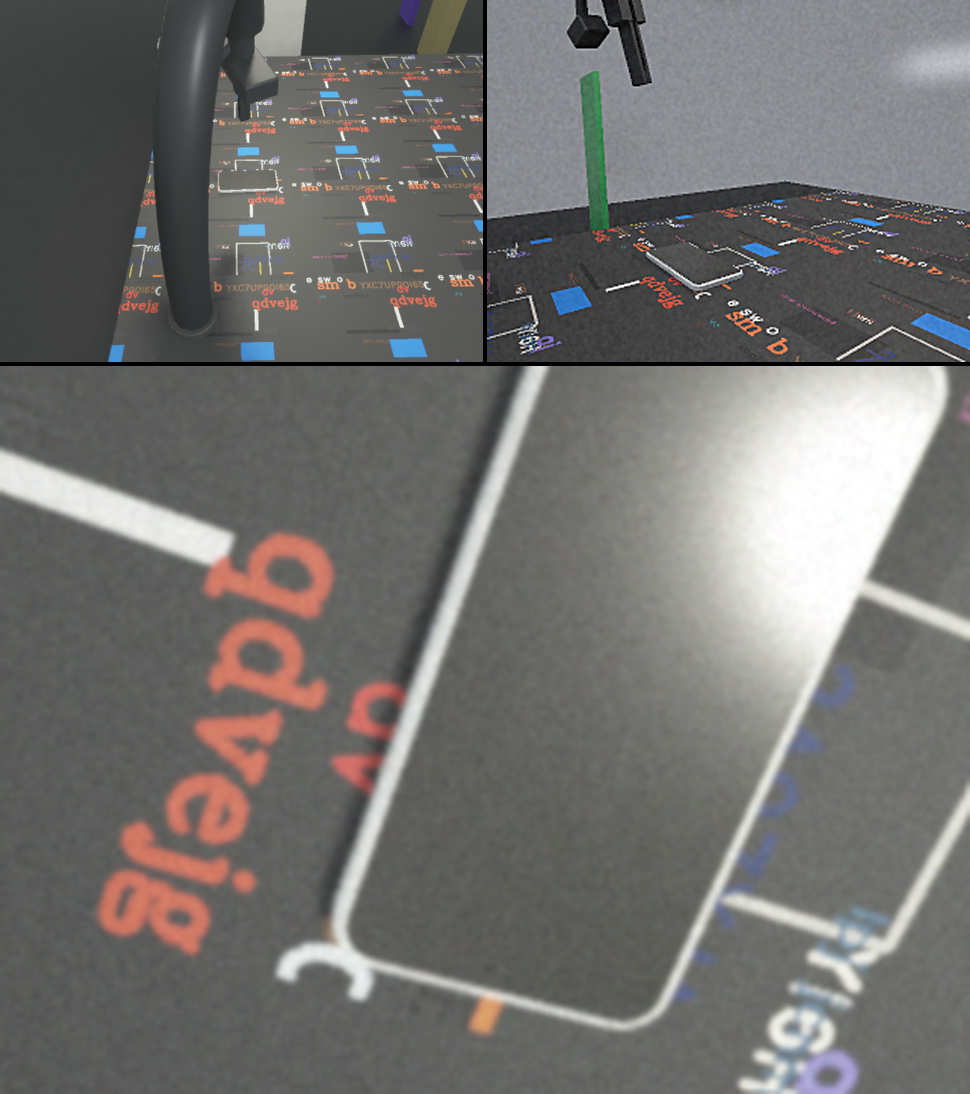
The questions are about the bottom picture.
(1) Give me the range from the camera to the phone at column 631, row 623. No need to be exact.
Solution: 30 centimetres
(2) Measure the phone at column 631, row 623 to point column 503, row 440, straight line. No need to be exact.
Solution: 4 centimetres
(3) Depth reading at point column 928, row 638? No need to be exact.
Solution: 31 centimetres
